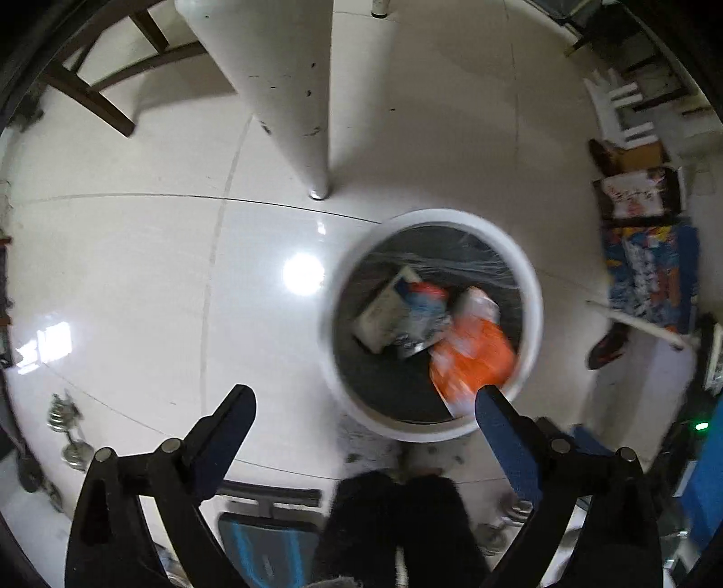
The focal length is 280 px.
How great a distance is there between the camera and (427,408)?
0.330 metres

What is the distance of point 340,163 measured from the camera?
0.497 m

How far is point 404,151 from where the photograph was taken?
500 mm

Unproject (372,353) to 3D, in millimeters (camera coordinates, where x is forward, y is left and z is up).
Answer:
(425, -13, -71)

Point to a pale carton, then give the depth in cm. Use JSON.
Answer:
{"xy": [384, 312], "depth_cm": 42.3}

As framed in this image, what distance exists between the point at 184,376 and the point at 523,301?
68.3cm

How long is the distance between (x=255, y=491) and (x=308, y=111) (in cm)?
77.6

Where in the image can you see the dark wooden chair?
(91,95)

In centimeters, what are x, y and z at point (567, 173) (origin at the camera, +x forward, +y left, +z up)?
(52.4, -54.4, 35.7)

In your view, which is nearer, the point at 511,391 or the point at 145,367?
the point at 511,391

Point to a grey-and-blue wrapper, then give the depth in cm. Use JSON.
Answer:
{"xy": [423, 317], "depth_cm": 41.3}

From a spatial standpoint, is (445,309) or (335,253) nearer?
(445,309)

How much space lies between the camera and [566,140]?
509 mm

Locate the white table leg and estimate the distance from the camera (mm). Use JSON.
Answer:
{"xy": [312, 136], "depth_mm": 217}

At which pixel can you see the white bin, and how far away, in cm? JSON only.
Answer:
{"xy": [533, 290], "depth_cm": 26.8}

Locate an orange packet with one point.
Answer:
[475, 358]

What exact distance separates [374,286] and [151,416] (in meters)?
0.697

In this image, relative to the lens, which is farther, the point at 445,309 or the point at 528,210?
the point at 528,210

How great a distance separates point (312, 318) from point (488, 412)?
0.469 metres

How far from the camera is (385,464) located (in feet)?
1.605

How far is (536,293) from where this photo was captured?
26.7 cm

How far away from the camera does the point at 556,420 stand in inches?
25.07

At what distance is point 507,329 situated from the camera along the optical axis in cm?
32.1
